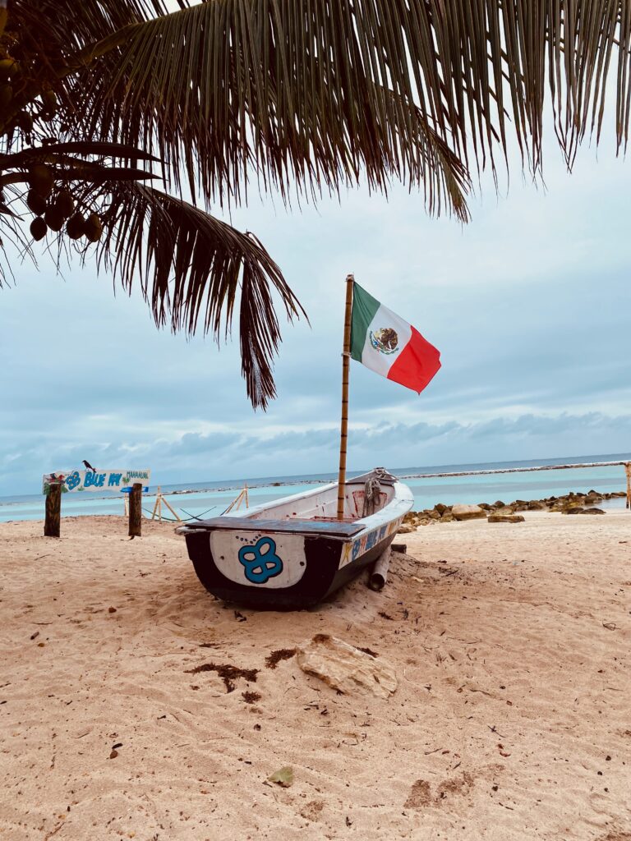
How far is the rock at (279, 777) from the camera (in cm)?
230.7
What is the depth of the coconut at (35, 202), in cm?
294.5
